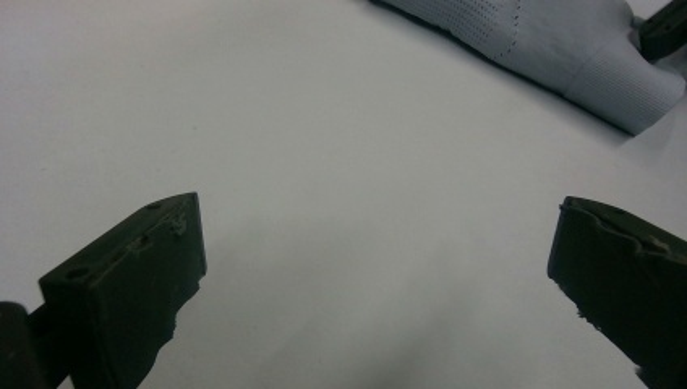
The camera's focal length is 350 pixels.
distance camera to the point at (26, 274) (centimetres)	13.7
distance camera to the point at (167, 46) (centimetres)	24.7
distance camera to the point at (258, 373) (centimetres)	12.4
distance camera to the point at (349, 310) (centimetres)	14.1
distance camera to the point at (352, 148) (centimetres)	20.0
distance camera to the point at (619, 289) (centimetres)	6.9
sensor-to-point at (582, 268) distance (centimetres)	7.8
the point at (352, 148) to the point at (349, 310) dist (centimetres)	9.4
